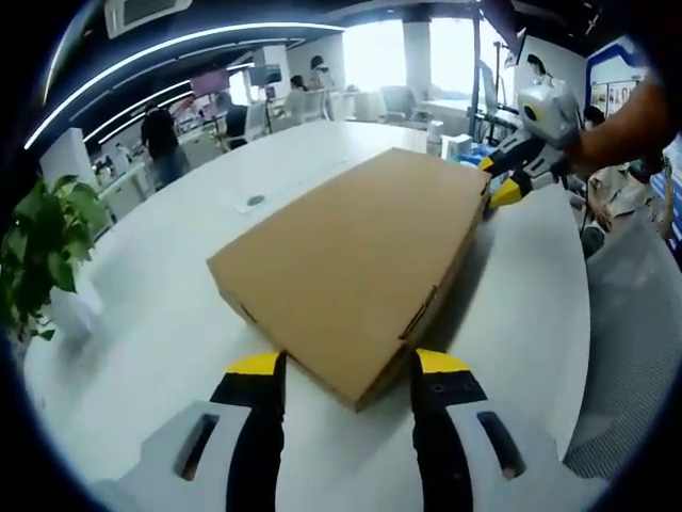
Q1. Range to the closed brown cardboard shoe box at column 353, row 250?
A1. 5.8 inches

Q2. So how far away from us is pixel column 470, row 265 in this picture?
A2. 9.9 inches

Q3. How far off is pixel column 401, row 101 from whoever took this picture?
A3. 93.2 inches

Q4. Give the depth of pixel column 259, row 256 relative to the camera.
A4. 5.8 inches

Q5. Of pixel column 379, row 306 and pixel column 320, row 72, which sits deeper in the scene?
A5. Pixel column 320, row 72

Q6. I need to know: is pixel column 508, row 282 nearer the camera than pixel column 273, row 306 is?
A6. No

Q7. Taking depth into account, what's the distance between pixel column 379, row 306 and the closed brown cardboard shoe box at column 353, row 250?
A7. 1.8 inches

